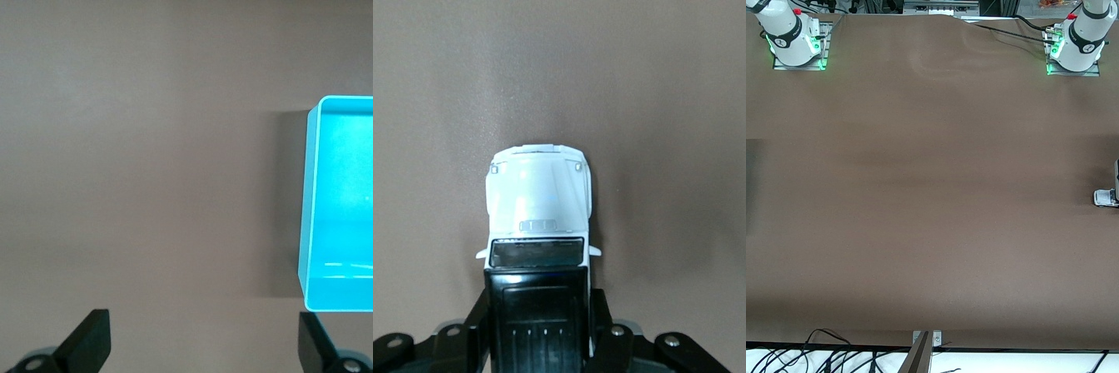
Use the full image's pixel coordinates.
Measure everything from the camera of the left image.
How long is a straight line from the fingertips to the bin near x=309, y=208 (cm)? 35.6cm
